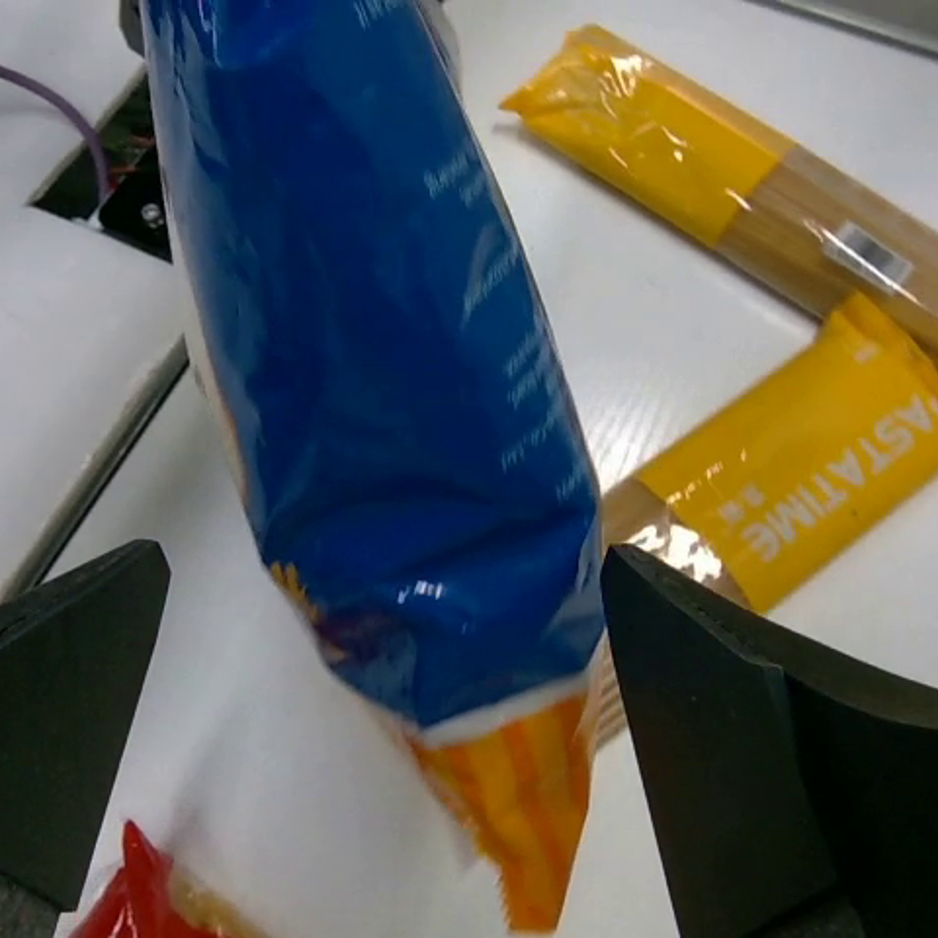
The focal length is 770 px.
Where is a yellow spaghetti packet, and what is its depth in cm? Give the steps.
Position in the image: (854, 425)
Edge pixels: (791, 362), (904, 499)
Apparent size = sqrt((904 - 791)^2 + (499 - 362)^2) = 178 px
Actual size: about 8.1 cm
Depth = focal length * actual size / apparent size = 770 * 8.1 / 178 = 35.0 cm
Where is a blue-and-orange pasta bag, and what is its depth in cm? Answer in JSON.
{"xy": [374, 342], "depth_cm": 11.5}
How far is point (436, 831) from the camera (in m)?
0.318
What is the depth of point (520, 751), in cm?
15.7
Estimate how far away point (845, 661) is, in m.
0.089
